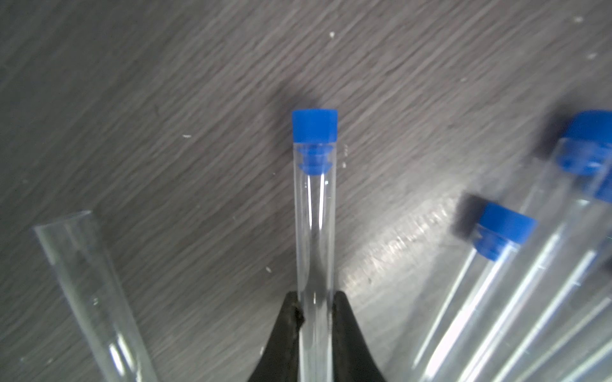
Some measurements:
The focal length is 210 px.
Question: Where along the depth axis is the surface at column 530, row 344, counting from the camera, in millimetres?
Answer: 109 mm

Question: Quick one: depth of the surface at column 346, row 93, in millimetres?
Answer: 83 mm

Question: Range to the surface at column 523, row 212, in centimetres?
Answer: 9.4 cm

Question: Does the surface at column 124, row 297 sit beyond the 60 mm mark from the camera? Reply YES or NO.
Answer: YES

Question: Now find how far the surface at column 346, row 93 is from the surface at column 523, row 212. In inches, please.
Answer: 3.6 in

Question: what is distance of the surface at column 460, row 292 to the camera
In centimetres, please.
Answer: 10.1 cm

